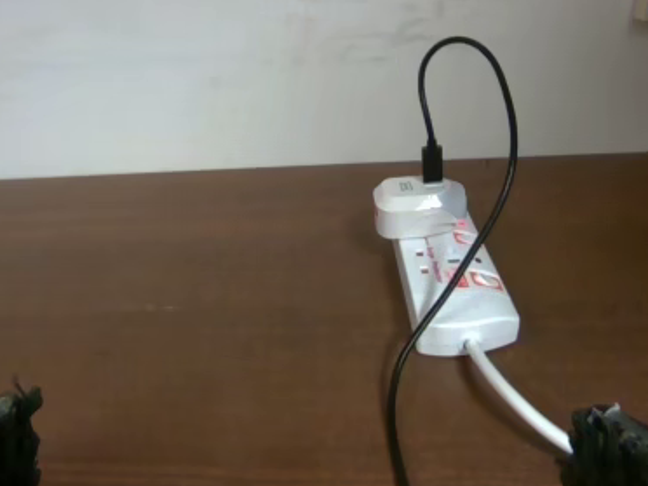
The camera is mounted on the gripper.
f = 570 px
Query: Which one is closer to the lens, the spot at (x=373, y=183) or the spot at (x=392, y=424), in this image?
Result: the spot at (x=392, y=424)
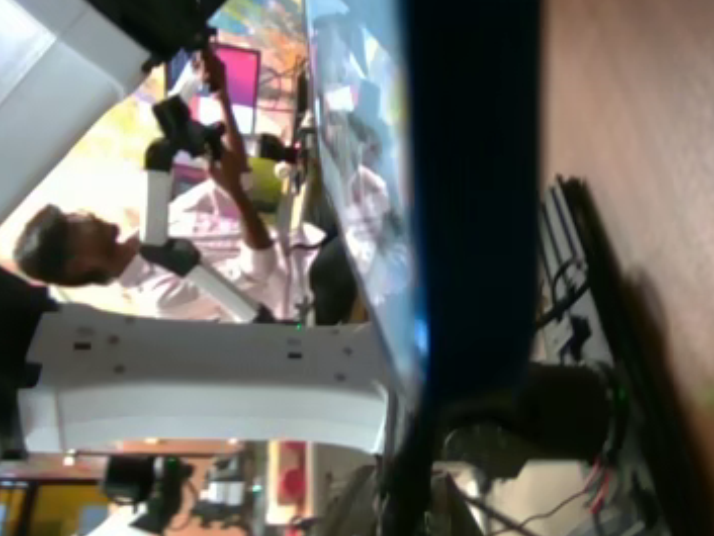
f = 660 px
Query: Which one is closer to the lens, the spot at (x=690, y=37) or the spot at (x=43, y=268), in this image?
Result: the spot at (x=690, y=37)
